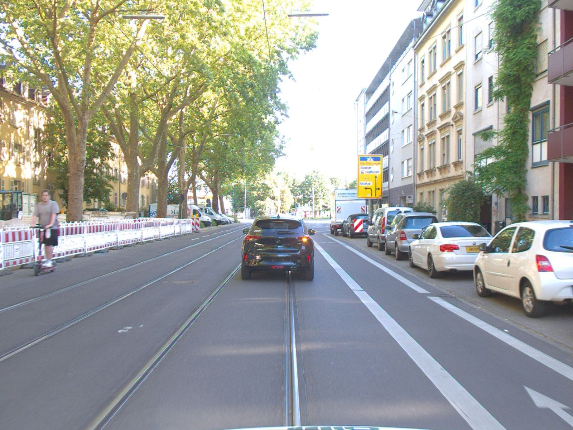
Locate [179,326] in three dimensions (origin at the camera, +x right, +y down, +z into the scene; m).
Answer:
(-1.43, 1.42, 7.81)

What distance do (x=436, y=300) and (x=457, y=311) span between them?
3.72 ft

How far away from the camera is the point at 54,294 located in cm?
1069

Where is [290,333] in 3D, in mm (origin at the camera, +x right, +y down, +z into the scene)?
(55, 1456, 7459)

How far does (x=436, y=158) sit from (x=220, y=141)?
95.5ft

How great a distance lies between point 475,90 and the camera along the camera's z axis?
1283 inches

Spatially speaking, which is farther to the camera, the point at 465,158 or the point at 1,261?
the point at 465,158

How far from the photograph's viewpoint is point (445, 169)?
38732 mm

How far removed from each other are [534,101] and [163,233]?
820 inches

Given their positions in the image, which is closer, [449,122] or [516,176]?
[516,176]

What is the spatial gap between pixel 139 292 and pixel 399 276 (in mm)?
6929

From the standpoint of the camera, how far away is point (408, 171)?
167 feet

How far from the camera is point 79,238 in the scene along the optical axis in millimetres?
20432

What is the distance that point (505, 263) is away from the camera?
10.3 meters

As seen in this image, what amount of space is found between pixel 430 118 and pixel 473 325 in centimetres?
3708

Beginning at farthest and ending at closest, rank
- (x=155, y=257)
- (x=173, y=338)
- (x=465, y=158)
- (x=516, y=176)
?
(x=465, y=158), (x=516, y=176), (x=155, y=257), (x=173, y=338)

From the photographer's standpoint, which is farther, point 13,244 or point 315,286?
point 13,244

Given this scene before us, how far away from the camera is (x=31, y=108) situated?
166 feet

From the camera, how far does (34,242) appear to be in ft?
55.6

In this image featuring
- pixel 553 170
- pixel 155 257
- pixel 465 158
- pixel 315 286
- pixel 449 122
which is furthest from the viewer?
pixel 449 122

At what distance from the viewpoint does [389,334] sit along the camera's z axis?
24.2 ft

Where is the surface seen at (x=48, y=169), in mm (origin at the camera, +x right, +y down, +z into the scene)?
(-20616, -3742, 50800)

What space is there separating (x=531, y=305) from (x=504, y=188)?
17392 millimetres
